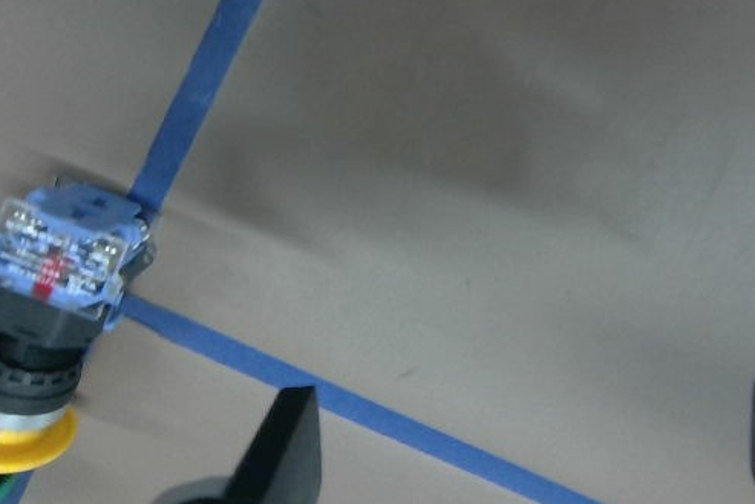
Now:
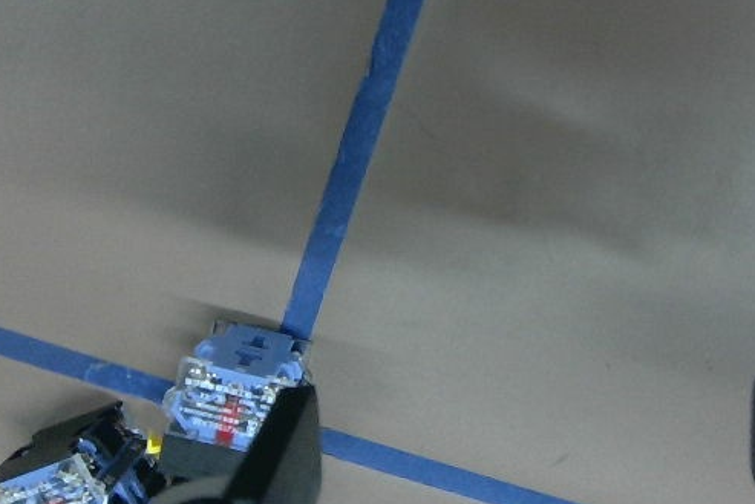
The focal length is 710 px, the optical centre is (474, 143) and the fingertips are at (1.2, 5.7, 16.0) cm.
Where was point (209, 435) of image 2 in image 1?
[25, 286]
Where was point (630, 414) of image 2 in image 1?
[483, 335]
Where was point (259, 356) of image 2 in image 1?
[95, 214]
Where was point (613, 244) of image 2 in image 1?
[493, 156]
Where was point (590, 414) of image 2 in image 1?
[443, 330]
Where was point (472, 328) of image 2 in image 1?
[334, 224]
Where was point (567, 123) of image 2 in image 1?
[461, 26]
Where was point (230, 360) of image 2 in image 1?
[61, 211]
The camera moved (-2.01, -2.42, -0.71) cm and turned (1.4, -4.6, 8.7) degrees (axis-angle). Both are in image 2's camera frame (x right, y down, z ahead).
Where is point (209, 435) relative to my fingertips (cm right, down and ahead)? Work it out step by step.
In image 1: (25, 286)
Lens distortion: small
Corrected for the turn = (25, 286) rotated by (-1.4, 4.6, -8.7) degrees = (125, 357)
Disparity in x = 125 − 209 = -84 px
Pixels from centre = 125 − 474 = -349 px
Depth = (focal length × move right − pixels from centre × move ahead) ÷ disparity = (710 × (-2.01) − (-349) × (-0.71)) ÷ (-84) = (-1427.1 − 247.79) ÷ (-84) = -1674.89 ÷ (-84) = 19.9 cm
Right of the camera = (x − centre x) × depth ÷ focal length = (209 − 474) × 19.9 ÷ 710 = -7.4 cm
Down from the camera = (y − centre y) × depth ÷ focal length = (435 − 143) × 19.9 ÷ 710 = 8.2 cm
From the fingertips = (right, down, depth) − fingertips = (-7.4, 8.2, 19.9) − (1.2, 5.7, 16.0) = (-8.6, 2.5, 3.9) cm
Between the fingers? no
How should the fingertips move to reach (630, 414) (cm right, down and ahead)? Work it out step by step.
In image 1: (483, 335)
Lens distortion: small
Corrected for the turn = (483, 335) rotated by (-1.4, 4.6, -8.7) degrees = (571, 347)
Disparity in y = 347 − 414 = -67 px
Pixels from centre = 347 − 143 = 204 px
Depth = (focal length × move down − pixels from centre × move ahead) ÷ disparity = (710 × (-2.42) − 204 × (-0.71)) ÷ (-67) = (-1718.2 − (-144.84)) ÷ (-67) = -1573.36 ÷ (-67) = 23.5 cm
Right of the camera = (x − centre x) × depth ÷ focal length = (630 − 474) × 23.5 ÷ 710 = 5.2 cm
Down from the camera = (y − centre y) × depth ÷ focal length = (414 − 143) × 23.5 ÷ 710 = 9.0 cm
From the fingertips = (right, down, depth) − fingertips = (5.2, 9.0, 23.5) − (1.2, 5.7, 16.0) = (4.0, 3.3, 7.5) cm
Between the fingers? no
